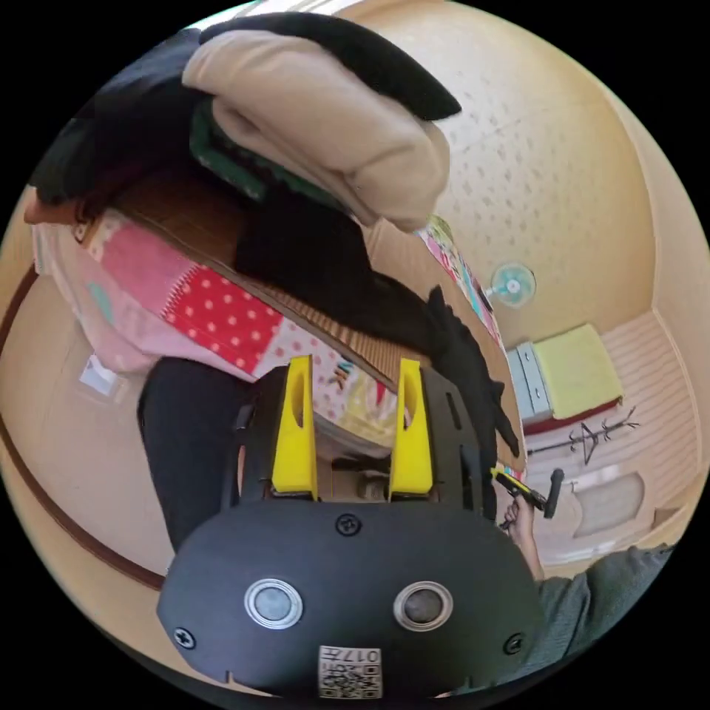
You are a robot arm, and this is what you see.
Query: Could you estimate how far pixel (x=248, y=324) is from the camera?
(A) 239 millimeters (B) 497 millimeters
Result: A
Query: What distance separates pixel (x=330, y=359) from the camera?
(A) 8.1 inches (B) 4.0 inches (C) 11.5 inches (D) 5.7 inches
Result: C
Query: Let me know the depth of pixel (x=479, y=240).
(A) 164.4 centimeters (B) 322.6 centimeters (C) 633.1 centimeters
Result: A
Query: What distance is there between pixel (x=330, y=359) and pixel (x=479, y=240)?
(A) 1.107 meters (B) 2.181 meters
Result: B
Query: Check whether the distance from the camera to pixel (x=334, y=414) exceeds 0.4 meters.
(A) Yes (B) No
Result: B
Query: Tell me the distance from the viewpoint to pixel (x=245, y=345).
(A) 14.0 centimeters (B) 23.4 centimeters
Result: B
